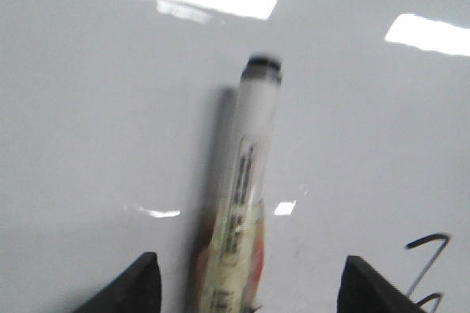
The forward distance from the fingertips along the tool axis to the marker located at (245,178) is 1 inch.
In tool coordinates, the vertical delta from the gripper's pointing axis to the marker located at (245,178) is 1 inch up.
